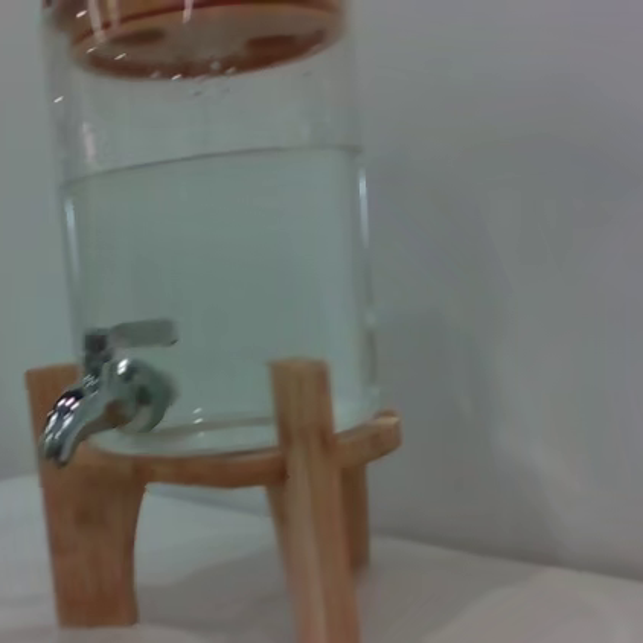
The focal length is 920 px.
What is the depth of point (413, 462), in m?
0.61
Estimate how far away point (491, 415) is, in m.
0.56
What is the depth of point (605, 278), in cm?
50.1
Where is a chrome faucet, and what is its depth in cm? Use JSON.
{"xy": [122, 395], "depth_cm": 41.5}
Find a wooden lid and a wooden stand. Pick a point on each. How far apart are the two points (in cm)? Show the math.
Wooden lid: at (133, 38), depth ≈ 40.8 cm
Wooden stand: at (311, 476), depth ≈ 39.4 cm
Difference in the image plane ≈ 20.6 cm
Depth difference = 40.8 − 39.4 = 1.4 cm
Straight-line distance = √(difference in the image plane² + depth difference²) = √(20.6² + 1.4²) = 20.6 cm
